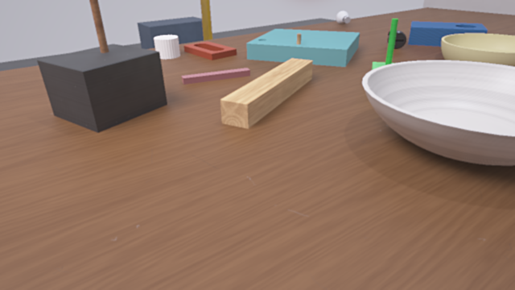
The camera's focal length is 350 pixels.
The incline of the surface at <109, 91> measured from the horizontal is 90°.
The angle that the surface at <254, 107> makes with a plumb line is 0°.
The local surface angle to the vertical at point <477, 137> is 24°.
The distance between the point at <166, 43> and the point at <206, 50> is 4.9 cm.
